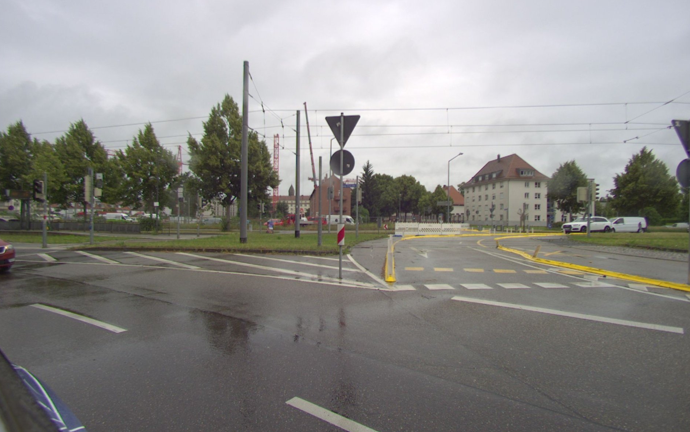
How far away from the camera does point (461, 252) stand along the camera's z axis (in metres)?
13.4

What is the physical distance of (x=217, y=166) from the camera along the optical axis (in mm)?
38226

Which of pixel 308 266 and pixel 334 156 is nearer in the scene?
pixel 334 156

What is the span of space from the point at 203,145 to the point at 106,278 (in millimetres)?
34905

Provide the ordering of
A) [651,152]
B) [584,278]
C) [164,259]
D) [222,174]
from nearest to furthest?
[584,278] → [164,259] → [222,174] → [651,152]

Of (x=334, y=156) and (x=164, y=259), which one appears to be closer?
(x=334, y=156)

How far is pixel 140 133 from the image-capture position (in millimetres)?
42709

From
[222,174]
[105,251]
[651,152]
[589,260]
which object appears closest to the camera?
[589,260]

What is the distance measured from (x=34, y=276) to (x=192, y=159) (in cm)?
2948

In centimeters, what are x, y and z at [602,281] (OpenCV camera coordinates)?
(513, 127, 741)

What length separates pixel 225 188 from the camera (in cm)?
3893

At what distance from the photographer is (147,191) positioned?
44559 millimetres

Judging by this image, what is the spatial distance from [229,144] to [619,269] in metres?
36.2

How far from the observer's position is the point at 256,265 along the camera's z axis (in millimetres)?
10347

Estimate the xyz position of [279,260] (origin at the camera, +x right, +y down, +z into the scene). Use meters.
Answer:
(-2.05, 1.36, 11.46)

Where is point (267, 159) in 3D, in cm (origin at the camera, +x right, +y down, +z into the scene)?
(-852, -594, 3990)

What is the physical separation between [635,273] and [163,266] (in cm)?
1175

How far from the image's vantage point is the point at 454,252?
13737 mm

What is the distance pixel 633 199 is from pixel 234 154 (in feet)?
181

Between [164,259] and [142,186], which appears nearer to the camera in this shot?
[164,259]

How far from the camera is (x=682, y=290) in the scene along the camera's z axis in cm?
667

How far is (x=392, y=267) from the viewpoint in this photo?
928cm

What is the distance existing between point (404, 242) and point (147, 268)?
14.2 meters
